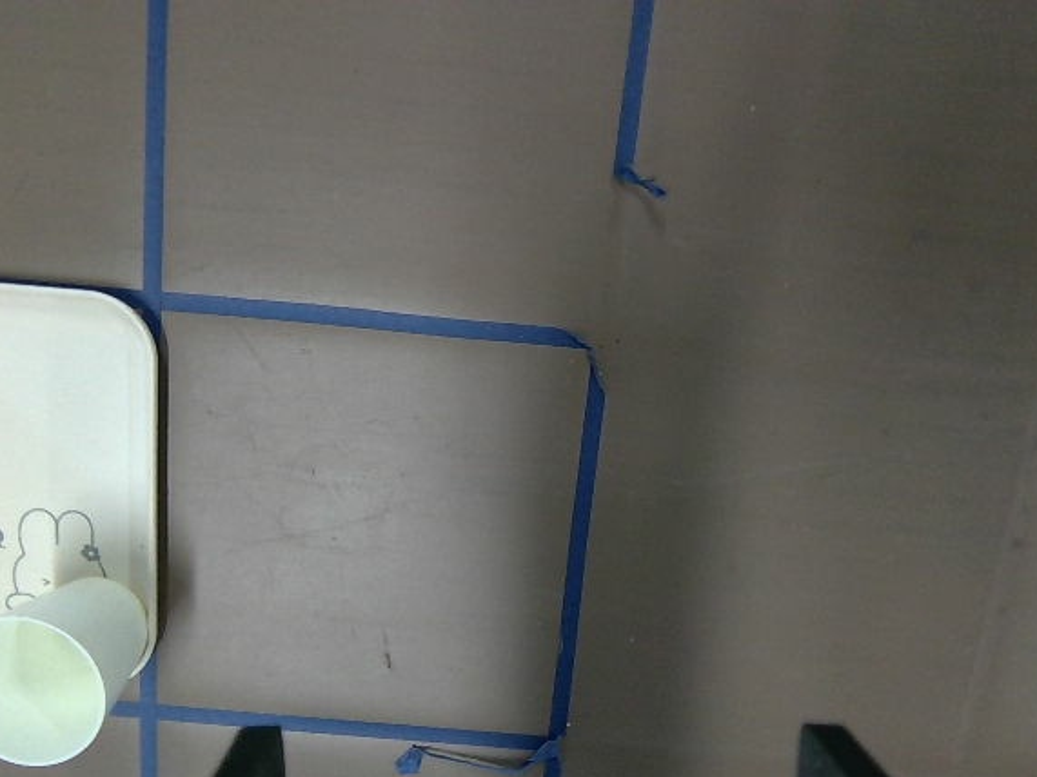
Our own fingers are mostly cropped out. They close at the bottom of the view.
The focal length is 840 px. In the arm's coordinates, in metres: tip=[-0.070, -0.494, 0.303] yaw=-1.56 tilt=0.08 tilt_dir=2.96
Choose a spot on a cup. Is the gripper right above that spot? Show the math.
Cup: at (37, 676)
Where the gripper would land: (515, 439)
Error right in the picture ≈ -0.245 m
Error up in the picture ≈ -0.110 m
Picture right, in the arm's axes = (cos(yaw), sin(yaw)) = (cos(-1.56), sin(-1.56)) = (0.011, -1.000)
Picture up, in the arm's axes = (-sin(yaw), cos(yaw)) = (1.000, 0.011)
Move = error right × picture right + error up × picture up = -0.245 × (0.011, -1.000) + (-0.110) × (1.000, 0.011) = (-0.113, 0.244) m
Target = tip + move = (-0.070, -0.494) + (-0.113, 0.244) = (-0.183, -0.250) m
Distance to move = √((-0.113)² + 0.244²) = 0.269 m
Lined up (within 0.02 m)? 0.269 ≥ 0.02, so no
